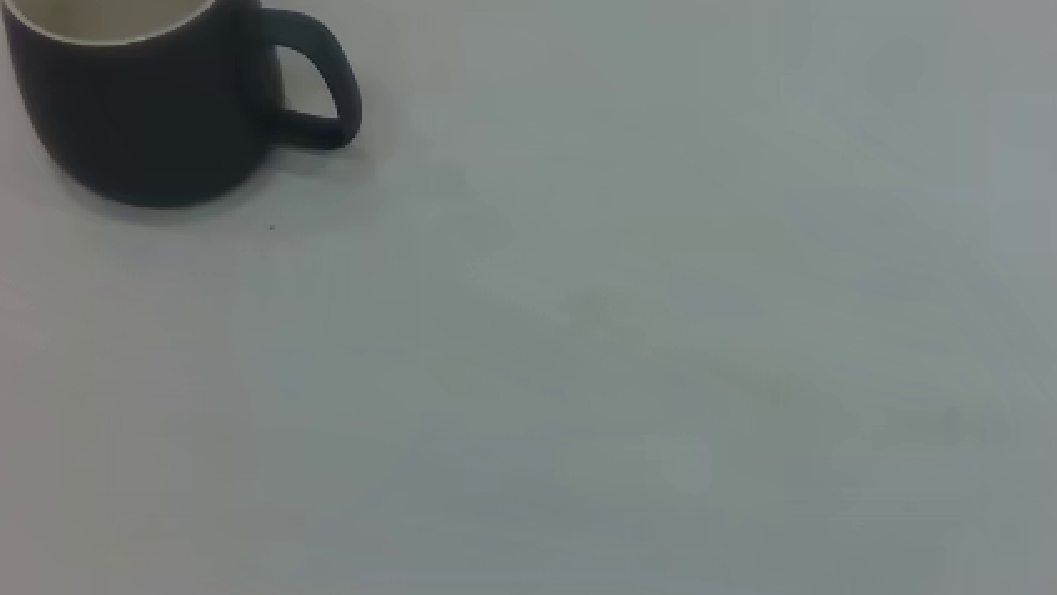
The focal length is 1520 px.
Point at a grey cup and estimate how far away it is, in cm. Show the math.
Pixel: (138, 83)
Endpoints: (24, 100), (260, 3)
Apparent size = sqrt((260 - 24)**2 + (100 - 3)**2) = 255 px
True size ~ 9.2 cm
Depth = focal length * true size / apparent size = 1520 * 9.2 / 255 = 54.8 cm
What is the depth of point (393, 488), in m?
0.528
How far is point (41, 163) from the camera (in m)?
0.603
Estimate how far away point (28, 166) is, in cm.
60.2
